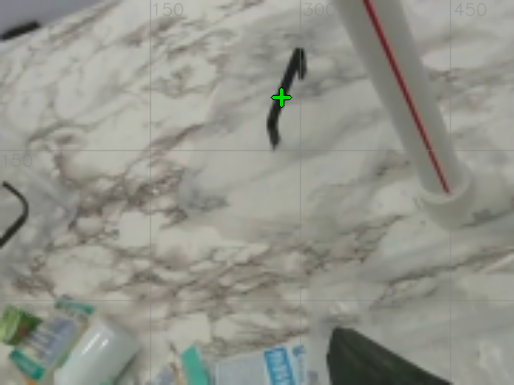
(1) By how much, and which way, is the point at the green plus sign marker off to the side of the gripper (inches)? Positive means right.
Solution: +3.6
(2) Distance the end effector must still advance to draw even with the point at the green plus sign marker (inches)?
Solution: 12.7
